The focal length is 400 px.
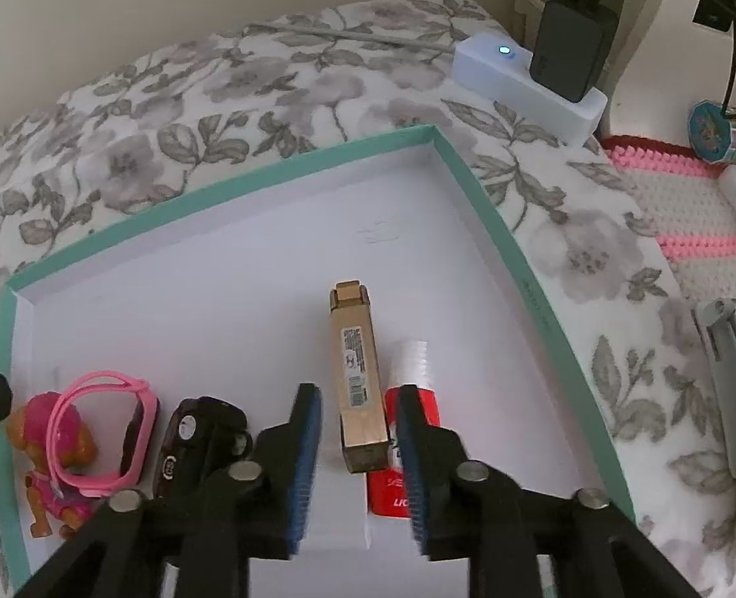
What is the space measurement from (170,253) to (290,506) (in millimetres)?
179

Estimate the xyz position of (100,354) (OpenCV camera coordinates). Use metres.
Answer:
(-0.146, 0.031, 0.182)

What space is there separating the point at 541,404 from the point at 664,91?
10.17 inches

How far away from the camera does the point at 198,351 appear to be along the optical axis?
0.181 meters

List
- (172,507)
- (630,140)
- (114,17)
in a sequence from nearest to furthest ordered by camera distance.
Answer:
(172,507), (630,140), (114,17)

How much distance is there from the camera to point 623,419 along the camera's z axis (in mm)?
157

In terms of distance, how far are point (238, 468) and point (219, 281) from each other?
0.137 meters

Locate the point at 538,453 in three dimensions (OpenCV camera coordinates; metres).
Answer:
(0.074, 0.067, 0.153)

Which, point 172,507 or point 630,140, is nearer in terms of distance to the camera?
point 172,507

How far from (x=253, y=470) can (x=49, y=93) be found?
0.540m

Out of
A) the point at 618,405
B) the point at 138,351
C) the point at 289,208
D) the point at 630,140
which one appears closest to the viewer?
the point at 618,405

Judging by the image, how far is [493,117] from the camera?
24.6cm

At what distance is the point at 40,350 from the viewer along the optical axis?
18.5 cm

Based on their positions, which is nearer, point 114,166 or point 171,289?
point 171,289

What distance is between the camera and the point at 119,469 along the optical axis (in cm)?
15.5

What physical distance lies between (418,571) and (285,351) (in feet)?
0.374

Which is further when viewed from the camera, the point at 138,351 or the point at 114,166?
the point at 114,166

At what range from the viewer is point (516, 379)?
168 mm

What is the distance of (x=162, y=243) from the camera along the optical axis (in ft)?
0.677

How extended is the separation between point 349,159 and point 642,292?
0.588 feet

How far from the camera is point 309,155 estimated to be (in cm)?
19.5

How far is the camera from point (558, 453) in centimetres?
15.2

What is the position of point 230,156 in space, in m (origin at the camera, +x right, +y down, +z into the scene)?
(-0.091, -0.094, 0.242)
